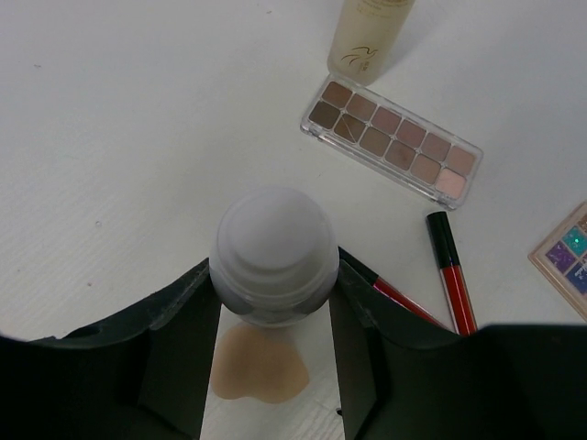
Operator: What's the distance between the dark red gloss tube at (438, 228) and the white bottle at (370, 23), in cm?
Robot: My estimate is 13.8 cm.
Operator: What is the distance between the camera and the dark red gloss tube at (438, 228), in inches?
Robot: The camera is 9.5 in from the dark red gloss tube at (438, 228).
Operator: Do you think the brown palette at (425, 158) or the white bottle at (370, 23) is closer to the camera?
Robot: It looks like the white bottle is nearer.
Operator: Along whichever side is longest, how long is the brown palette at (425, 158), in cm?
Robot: 13.0 cm or so.
